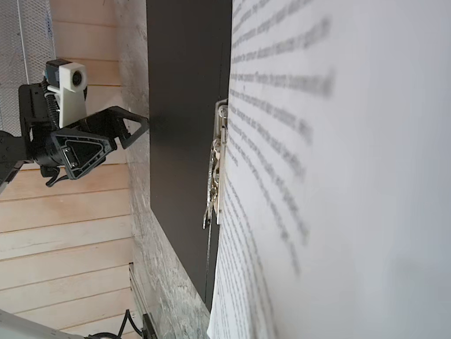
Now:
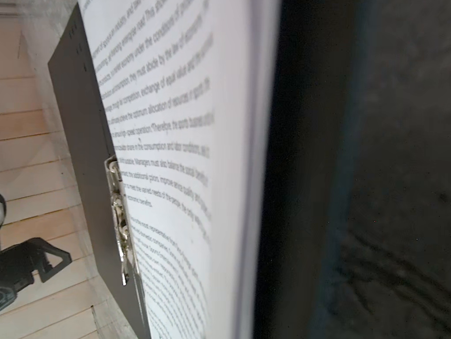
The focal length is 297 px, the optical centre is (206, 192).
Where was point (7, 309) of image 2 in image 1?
[55, 247]
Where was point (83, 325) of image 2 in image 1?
[118, 279]
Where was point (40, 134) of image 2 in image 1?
[112, 86]
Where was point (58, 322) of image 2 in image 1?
[98, 271]
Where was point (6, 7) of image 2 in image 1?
out of view
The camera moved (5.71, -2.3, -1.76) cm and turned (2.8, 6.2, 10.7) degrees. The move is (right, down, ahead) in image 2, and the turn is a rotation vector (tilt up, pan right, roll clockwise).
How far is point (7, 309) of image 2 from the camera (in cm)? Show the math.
In image 1: (55, 247)
Lens distortion: small, but non-square pixels can throw off triangulation
Depth ≈ 74.2 cm
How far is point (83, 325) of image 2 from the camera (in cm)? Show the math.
In image 1: (118, 279)
Lens distortion: small, but non-square pixels can throw off triangulation
Depth ≈ 84.3 cm
